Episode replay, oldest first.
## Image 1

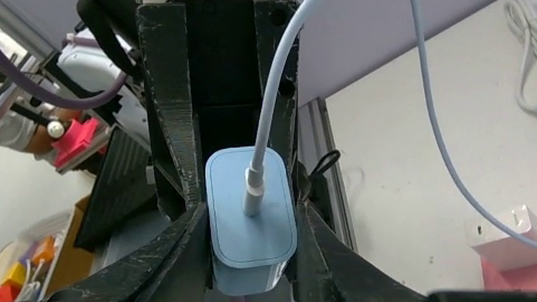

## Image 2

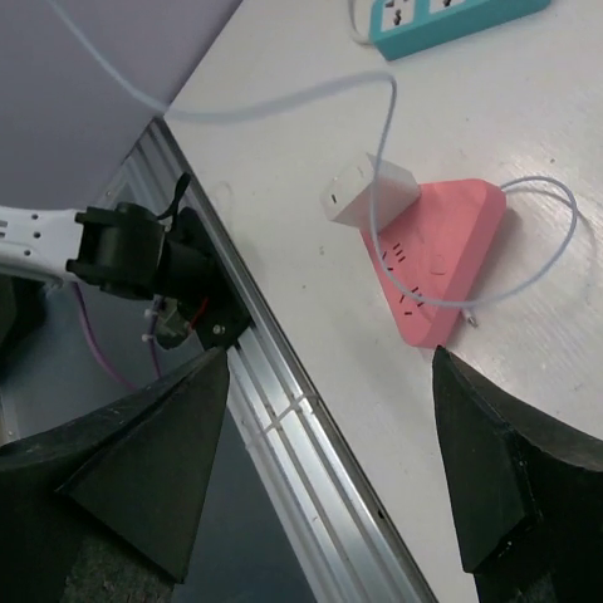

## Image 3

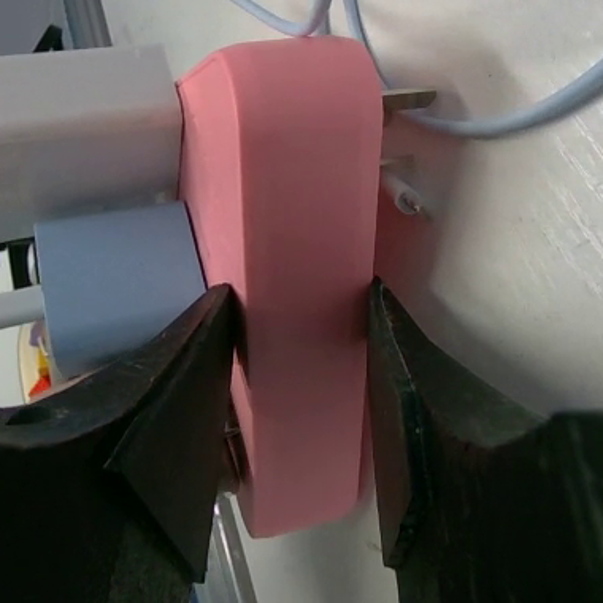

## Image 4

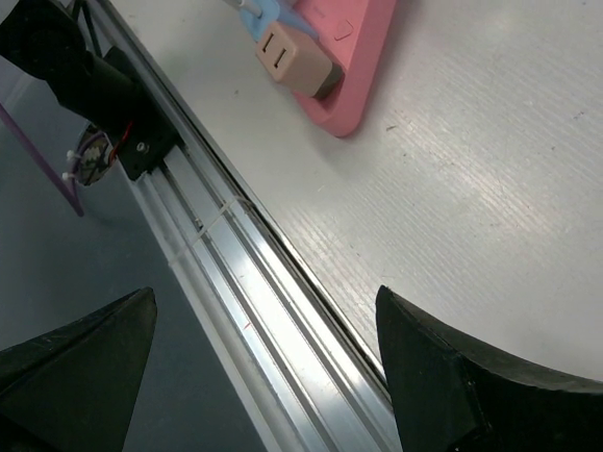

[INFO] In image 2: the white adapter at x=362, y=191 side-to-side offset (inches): right: 0.6
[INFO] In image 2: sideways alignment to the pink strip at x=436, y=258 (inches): right: 2.9
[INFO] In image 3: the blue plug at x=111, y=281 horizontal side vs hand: left
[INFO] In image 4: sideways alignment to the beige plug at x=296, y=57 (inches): right: 0.6
